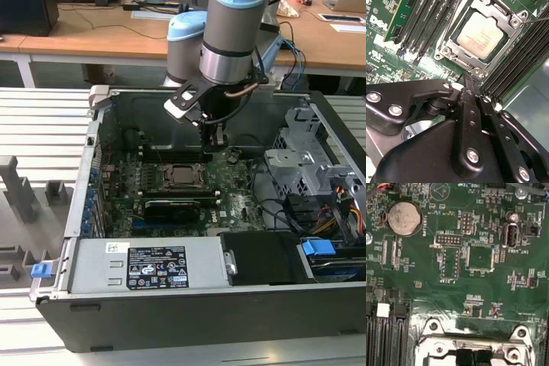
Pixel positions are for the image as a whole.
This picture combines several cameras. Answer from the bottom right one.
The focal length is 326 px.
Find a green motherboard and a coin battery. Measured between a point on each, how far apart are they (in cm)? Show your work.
Green motherboard: pixel (524, 274), depth: about 20.4 cm
Coin battery: pixel (403, 216), depth: about 19.7 cm
Difference across the image: about 8.3 cm
Depth difference = 20.4 - 19.7 = 0.7 cm
Distance = sqrt(difference across the image^2 + depth difference^2) = sqrt(8.3^2 + 0.7^2) = 8.3 cm
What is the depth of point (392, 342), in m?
0.20
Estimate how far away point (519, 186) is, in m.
0.20
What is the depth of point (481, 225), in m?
0.20
